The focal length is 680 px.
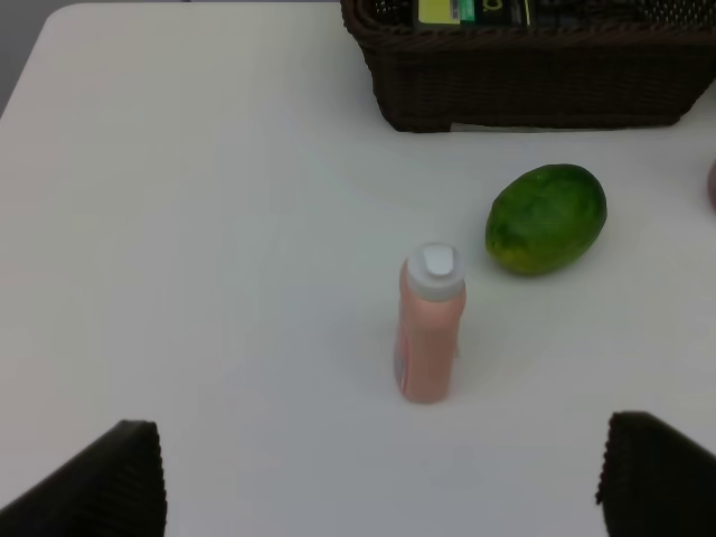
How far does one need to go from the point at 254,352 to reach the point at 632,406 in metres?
0.225

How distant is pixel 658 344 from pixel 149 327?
317mm

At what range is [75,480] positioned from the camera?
9.0 centimetres

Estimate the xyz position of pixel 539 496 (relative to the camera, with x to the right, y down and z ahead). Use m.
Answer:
(0.097, 0.124, 0.365)

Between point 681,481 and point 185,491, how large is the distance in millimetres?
318

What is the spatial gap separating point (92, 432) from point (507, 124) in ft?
1.206

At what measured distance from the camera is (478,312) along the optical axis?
0.438m

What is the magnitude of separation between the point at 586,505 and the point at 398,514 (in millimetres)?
99

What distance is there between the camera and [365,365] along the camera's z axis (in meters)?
0.414

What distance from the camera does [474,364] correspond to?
0.415 m

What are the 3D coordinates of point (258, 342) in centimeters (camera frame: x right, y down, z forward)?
(-6.1, 4.9, 42.4)

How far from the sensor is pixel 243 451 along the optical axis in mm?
380

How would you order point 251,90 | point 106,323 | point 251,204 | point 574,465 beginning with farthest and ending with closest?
point 251,90 > point 251,204 > point 106,323 > point 574,465

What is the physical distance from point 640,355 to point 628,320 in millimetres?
25

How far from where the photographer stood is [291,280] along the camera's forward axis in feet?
1.490

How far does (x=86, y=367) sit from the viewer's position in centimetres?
41.3

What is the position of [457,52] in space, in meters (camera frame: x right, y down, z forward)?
(0.068, -0.144, 0.466)

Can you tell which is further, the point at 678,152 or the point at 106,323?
the point at 678,152

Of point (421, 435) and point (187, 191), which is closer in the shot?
point (421, 435)

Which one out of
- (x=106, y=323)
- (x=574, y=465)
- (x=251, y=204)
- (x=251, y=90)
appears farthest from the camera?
(x=251, y=90)

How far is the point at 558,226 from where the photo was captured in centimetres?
41.0

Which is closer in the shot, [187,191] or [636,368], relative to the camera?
[636,368]

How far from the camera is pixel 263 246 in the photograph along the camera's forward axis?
1.550 feet
